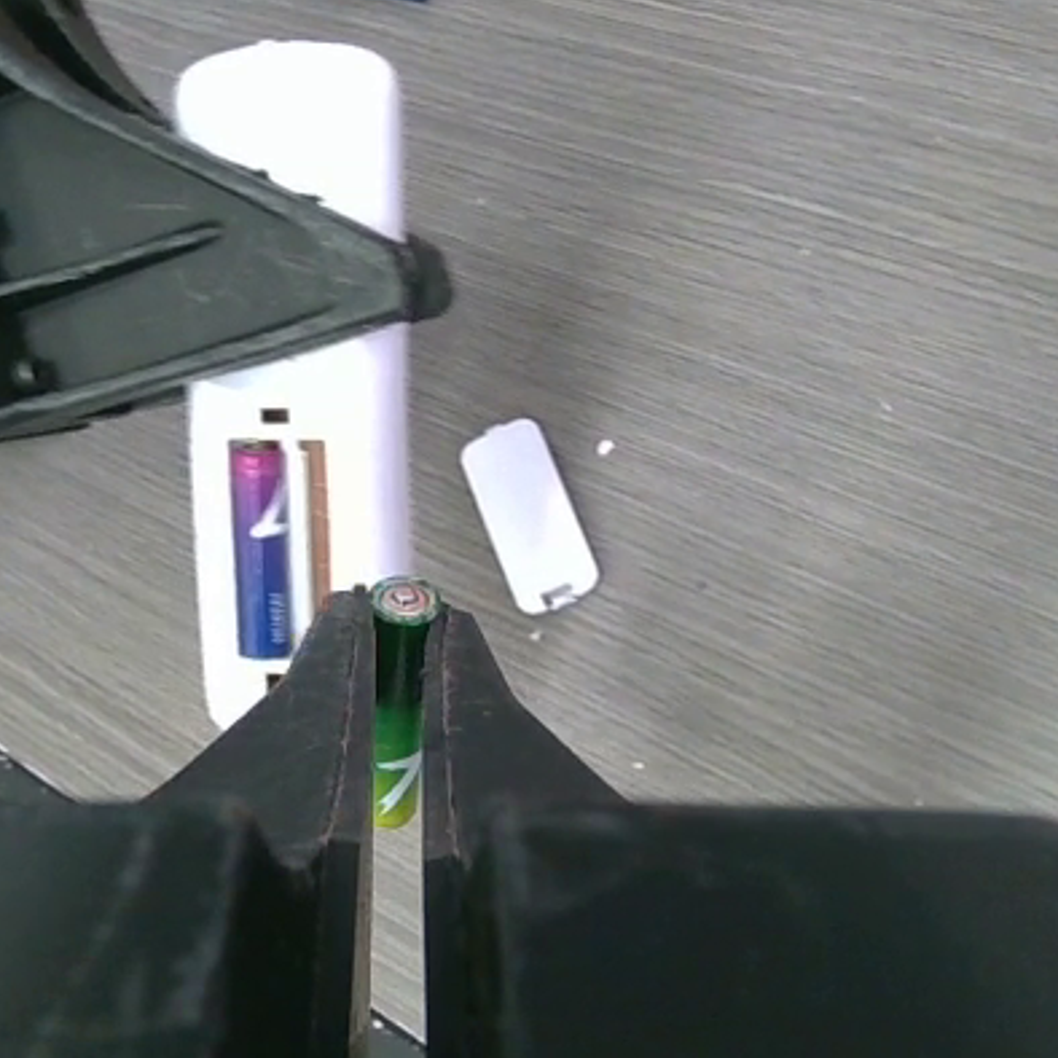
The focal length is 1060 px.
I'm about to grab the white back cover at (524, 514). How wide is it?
3 centimetres
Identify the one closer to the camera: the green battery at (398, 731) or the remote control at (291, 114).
The green battery
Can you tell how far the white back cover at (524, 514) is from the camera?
33 centimetres
